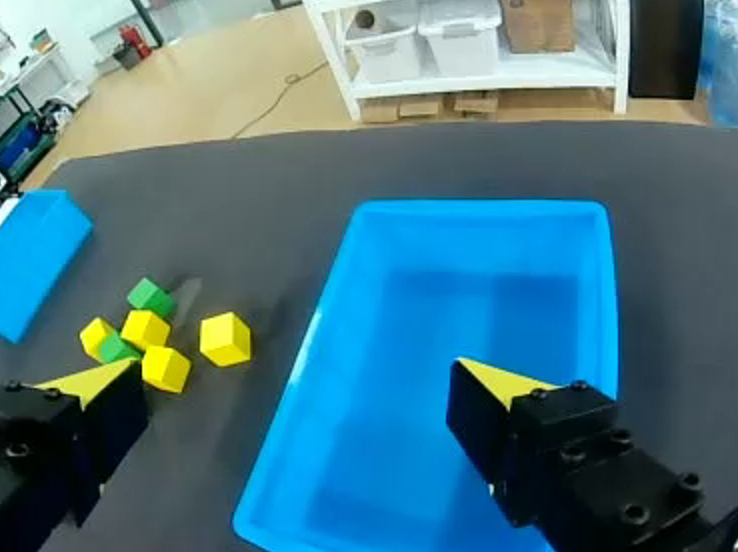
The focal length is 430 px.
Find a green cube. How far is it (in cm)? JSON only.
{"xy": [149, 297], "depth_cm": 38.5}
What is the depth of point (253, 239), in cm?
42.7
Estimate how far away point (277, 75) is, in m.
2.35
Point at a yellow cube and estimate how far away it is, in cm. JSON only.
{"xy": [225, 337], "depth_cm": 31.6}
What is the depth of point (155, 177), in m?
0.60
